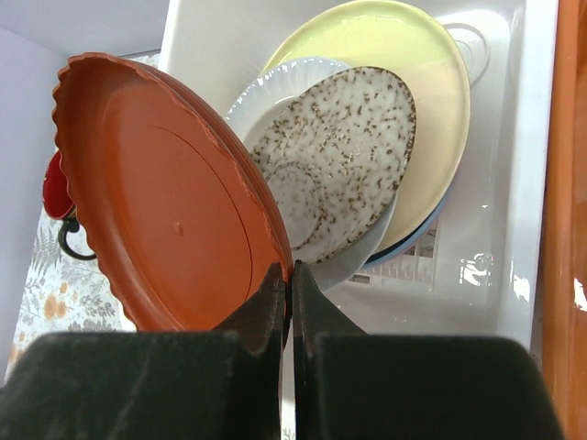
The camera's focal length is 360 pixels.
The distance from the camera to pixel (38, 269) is 716 mm.
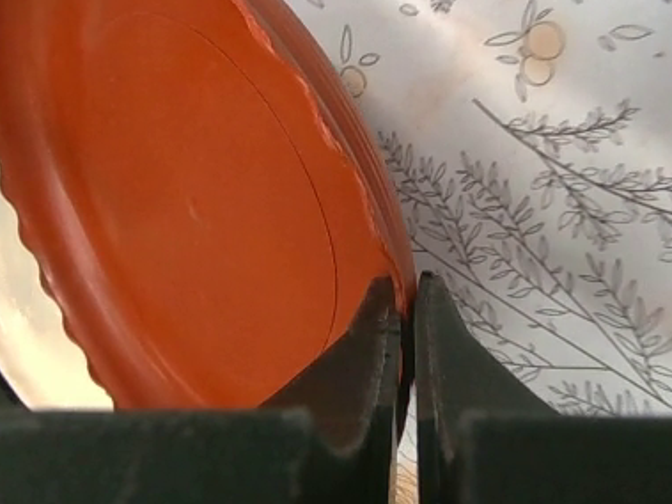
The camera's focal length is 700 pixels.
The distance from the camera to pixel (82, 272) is 248 mm.
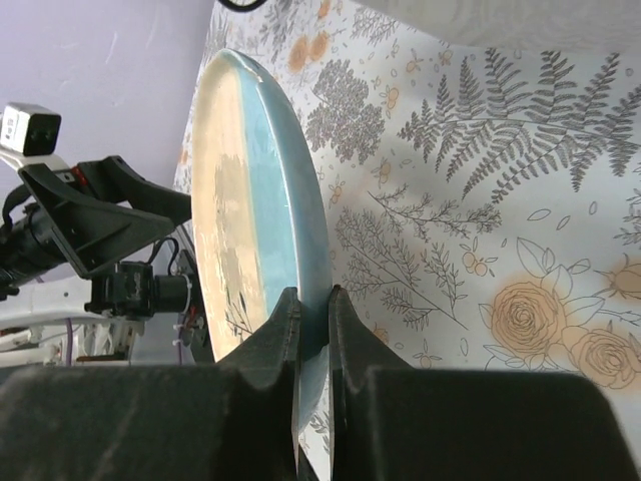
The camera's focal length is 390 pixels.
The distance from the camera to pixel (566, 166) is 205 mm.
